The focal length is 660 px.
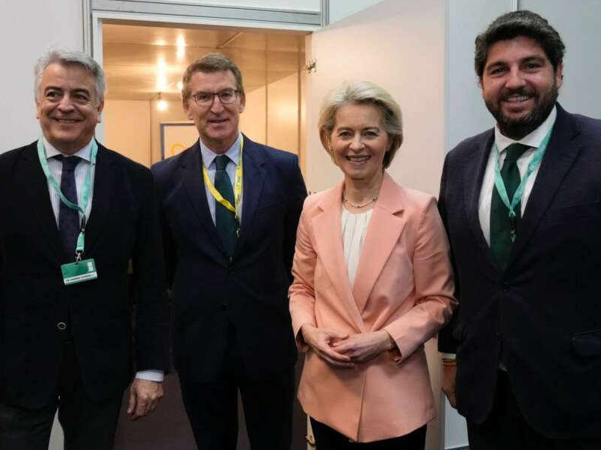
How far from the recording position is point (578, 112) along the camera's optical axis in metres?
3.91

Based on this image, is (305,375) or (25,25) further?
(25,25)

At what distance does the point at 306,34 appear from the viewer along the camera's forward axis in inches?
143

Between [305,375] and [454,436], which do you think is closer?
[305,375]

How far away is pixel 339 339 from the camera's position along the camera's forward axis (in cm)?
194

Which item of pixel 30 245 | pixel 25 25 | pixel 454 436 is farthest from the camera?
pixel 454 436

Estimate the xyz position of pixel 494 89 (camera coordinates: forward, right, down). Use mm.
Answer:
(1768, 525, -366)

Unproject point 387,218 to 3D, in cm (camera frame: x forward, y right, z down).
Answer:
(197, 26, -2)

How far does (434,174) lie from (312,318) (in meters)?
0.82

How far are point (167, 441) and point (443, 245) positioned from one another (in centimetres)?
276

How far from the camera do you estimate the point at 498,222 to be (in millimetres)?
1762

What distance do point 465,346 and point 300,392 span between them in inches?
22.7

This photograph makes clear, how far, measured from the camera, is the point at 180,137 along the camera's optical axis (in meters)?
11.2

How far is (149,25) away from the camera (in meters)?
3.41

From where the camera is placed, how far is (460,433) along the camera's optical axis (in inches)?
151

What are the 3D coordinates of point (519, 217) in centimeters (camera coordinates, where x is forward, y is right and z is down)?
(172, 58, -2)

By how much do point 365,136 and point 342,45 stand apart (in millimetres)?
1411

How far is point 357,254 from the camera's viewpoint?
2.00 metres

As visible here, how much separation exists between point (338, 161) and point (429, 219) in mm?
349

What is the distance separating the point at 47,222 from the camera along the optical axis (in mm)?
1943

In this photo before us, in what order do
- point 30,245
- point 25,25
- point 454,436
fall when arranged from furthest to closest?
1. point 454,436
2. point 25,25
3. point 30,245

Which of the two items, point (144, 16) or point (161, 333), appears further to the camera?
point (144, 16)

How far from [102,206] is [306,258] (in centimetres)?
65
